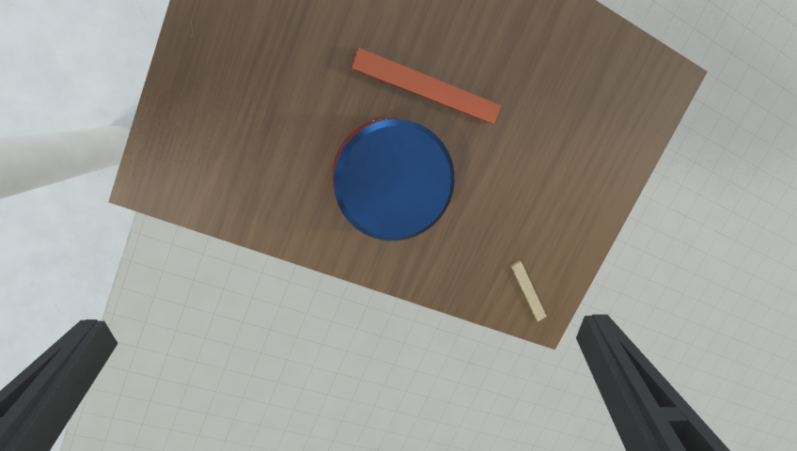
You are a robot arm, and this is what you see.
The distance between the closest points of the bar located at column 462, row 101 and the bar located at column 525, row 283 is 11.9 centimeters.
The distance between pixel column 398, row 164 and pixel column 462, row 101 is 7.3 centimeters.
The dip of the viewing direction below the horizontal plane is 71 deg.
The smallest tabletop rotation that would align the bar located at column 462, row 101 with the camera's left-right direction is 20 deg.
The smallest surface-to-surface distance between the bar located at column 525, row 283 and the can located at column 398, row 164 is 9.0 centimeters.
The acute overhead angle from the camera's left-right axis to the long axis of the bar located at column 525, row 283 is 62 deg.
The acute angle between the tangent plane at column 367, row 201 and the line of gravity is 90 deg.
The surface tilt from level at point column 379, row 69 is 0 deg.
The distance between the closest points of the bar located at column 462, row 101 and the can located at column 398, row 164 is 2.0 centimeters.
